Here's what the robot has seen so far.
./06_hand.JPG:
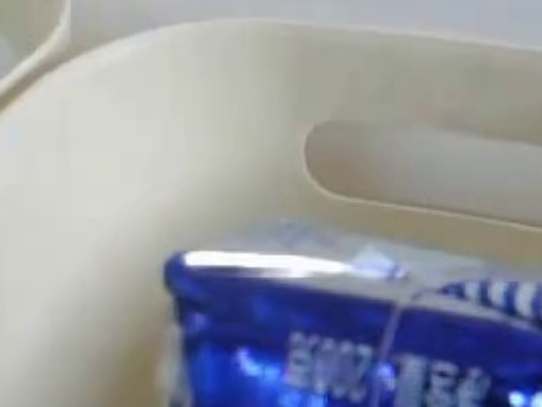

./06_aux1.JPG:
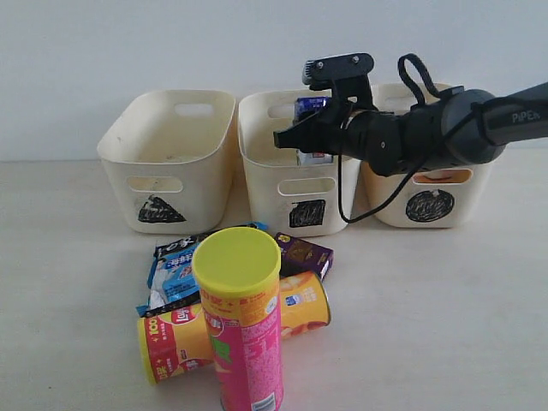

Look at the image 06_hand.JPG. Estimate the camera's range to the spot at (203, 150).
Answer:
Depth: 26.9 cm.
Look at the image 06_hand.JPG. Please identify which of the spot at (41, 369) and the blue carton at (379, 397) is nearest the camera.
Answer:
The blue carton at (379, 397) is closer.
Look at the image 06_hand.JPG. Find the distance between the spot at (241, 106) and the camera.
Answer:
Estimated at 26.7 cm.
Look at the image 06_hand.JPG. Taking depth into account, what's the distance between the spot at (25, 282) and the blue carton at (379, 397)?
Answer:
Around 15.5 cm.
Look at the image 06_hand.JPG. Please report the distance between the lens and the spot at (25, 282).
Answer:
Depth: 22.8 cm.
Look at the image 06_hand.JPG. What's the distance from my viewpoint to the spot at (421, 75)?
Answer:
Maybe 25.2 cm.
